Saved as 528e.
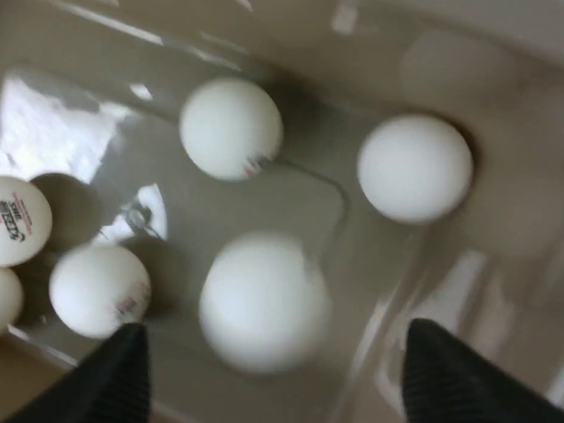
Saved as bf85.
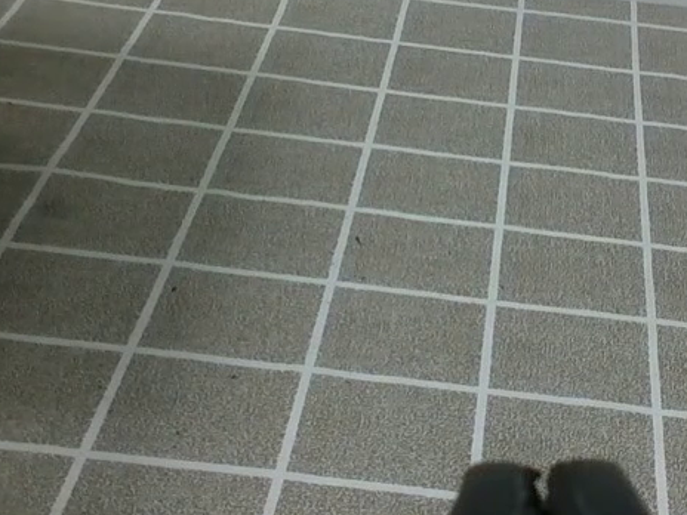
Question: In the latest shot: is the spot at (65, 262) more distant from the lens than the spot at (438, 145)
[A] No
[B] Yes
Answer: [A]

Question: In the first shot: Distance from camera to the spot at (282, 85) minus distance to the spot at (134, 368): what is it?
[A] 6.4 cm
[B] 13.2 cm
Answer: [B]

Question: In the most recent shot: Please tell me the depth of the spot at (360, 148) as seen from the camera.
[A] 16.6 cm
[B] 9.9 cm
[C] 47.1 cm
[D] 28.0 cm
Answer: [C]

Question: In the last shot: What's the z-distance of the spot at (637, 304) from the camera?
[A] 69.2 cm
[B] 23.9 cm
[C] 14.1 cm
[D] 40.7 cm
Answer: [D]

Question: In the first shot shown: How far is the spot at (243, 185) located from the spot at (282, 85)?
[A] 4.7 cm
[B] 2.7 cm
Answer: [A]

